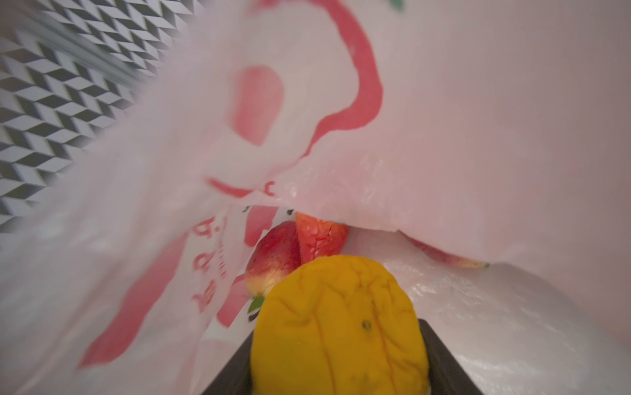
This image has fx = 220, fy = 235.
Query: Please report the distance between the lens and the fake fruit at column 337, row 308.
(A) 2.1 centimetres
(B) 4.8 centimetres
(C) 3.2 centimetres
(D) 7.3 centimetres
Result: D
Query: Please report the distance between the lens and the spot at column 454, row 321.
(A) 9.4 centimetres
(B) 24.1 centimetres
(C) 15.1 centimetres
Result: C
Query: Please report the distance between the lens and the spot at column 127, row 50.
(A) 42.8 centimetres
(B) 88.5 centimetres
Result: A
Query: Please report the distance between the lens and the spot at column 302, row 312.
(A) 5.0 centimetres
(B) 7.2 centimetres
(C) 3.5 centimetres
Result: B
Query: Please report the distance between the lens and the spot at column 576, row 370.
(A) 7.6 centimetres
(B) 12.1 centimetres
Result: B
